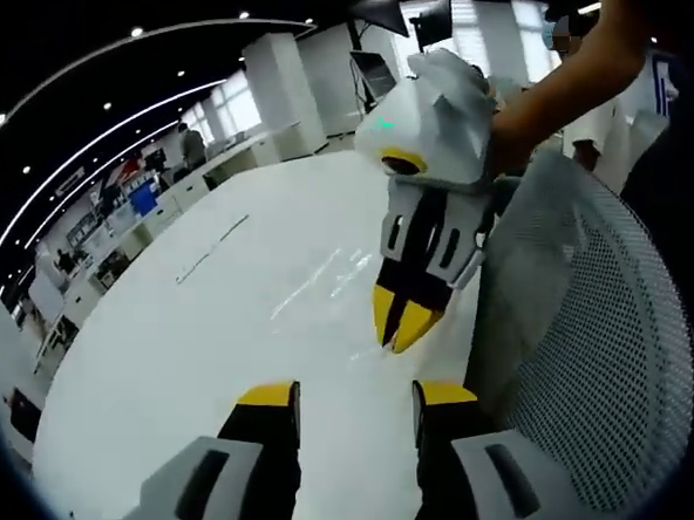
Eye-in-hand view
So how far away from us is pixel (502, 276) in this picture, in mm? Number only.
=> 248
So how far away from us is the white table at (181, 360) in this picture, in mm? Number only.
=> 299
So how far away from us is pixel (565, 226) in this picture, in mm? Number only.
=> 160
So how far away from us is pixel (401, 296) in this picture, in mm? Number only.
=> 176
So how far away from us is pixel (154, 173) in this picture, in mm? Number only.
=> 3473
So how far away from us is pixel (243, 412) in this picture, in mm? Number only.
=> 74
